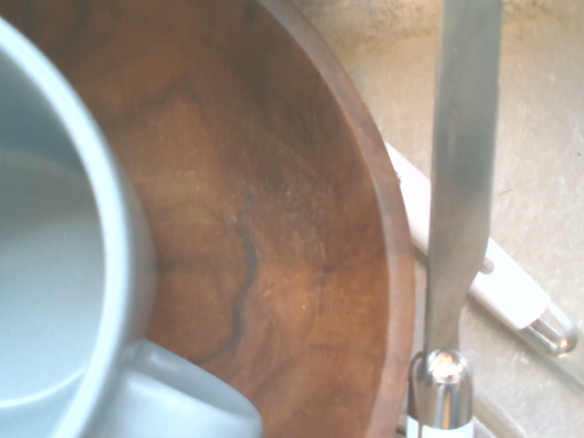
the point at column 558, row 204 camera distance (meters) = 0.163
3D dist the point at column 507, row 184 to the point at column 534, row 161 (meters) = 0.010
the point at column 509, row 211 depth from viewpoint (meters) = 0.163
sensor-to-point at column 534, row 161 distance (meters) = 0.164
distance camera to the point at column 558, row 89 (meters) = 0.166
